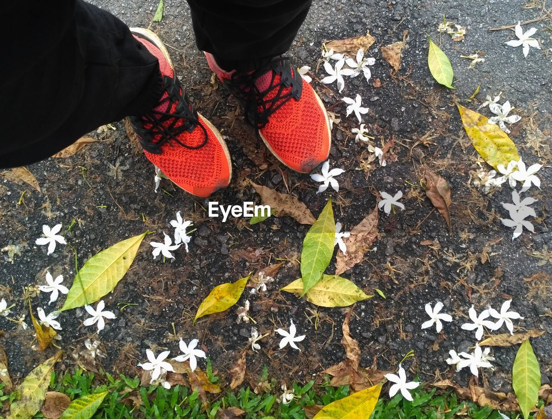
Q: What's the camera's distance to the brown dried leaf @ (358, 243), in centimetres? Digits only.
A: 72.3
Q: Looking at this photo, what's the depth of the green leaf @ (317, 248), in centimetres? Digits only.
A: 71.3
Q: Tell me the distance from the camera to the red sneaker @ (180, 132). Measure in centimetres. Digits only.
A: 68.5
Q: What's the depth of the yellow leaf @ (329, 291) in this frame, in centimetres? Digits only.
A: 70.8
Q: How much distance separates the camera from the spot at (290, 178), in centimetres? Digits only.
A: 74.2
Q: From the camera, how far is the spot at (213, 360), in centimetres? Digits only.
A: 70.7
